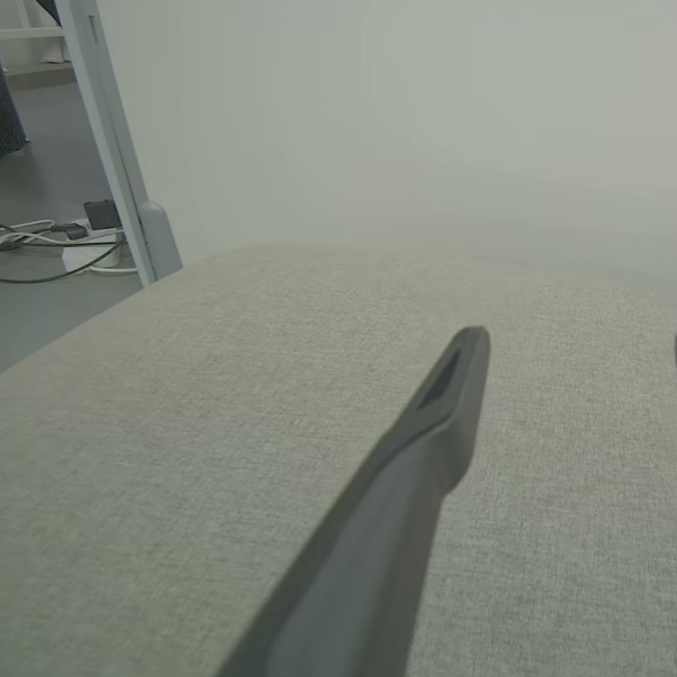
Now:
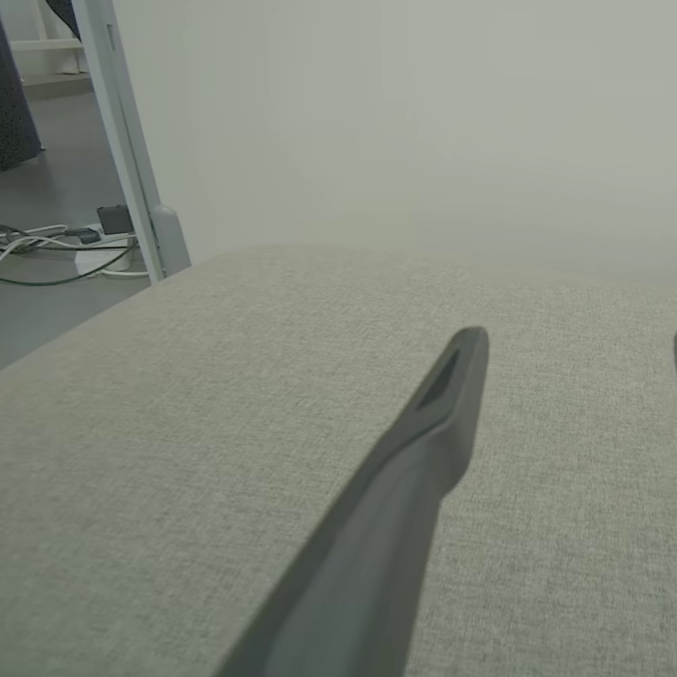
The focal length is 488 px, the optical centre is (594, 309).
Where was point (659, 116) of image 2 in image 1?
[659, 111]
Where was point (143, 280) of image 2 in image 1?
[133, 277]
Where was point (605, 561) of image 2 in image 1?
[616, 589]
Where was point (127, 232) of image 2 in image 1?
[115, 227]
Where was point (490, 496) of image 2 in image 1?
[495, 520]
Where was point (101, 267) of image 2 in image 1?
[89, 263]
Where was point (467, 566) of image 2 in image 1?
[473, 598]
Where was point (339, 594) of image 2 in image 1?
on the gripper
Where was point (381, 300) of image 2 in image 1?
[377, 306]
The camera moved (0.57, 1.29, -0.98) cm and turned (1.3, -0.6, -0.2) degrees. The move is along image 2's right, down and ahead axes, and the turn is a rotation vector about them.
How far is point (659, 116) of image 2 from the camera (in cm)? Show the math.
Match in image 1: (659, 111)
Lens distortion: small
Corrected for the turn = (659, 111) rotated by (-1.3, 0.6, 0.2) degrees = (664, 124)
Disparity in y = 124 - 116 = 8 px, too small to triangulate
Depth by eye ≈ 65.8 cm
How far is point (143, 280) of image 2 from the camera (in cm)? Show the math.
Match in image 1: (133, 277)
Lens distortion: too large to triangulate
Depth by eye ≈ 101.6 cm
